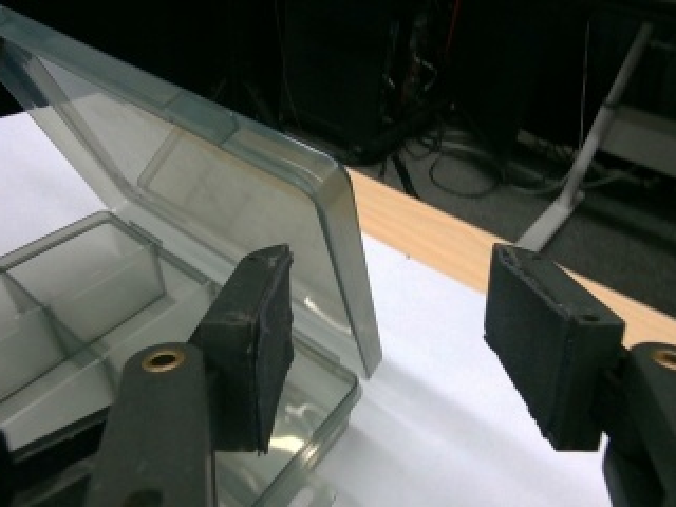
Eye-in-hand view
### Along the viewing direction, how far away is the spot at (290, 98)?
roughly 1.63 m

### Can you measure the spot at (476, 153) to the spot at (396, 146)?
roughly 0.34 m

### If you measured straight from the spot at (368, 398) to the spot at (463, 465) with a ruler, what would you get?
roughly 0.06 m

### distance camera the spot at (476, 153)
roughly 1.80 m

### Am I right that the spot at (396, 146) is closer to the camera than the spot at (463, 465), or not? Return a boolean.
false

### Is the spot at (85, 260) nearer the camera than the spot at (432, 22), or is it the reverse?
the spot at (85, 260)

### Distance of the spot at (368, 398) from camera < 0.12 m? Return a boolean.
false

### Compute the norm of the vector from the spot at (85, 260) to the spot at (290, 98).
roughly 1.46 m

